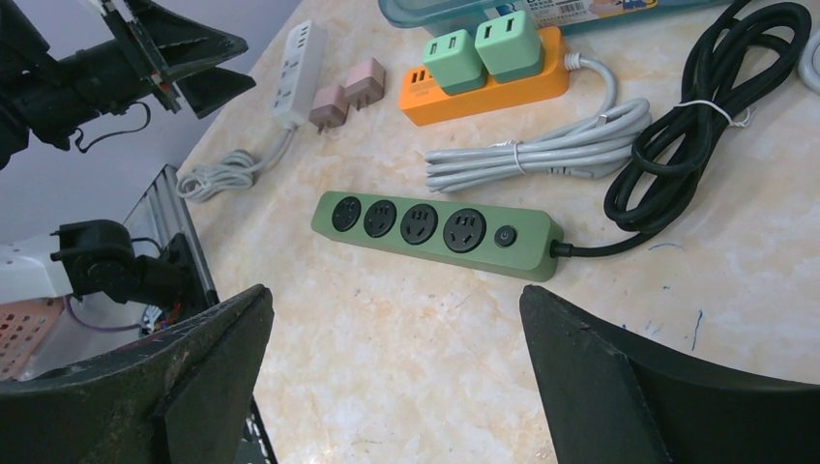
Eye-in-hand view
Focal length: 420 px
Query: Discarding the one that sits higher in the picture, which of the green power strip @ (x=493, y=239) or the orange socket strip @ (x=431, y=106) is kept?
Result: the green power strip
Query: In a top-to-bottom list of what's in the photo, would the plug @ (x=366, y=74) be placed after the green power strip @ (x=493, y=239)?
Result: no
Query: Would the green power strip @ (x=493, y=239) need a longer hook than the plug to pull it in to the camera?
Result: no
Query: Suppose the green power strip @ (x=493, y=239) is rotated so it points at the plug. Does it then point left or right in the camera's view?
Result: left
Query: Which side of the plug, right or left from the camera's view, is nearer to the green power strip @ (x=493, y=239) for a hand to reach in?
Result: right
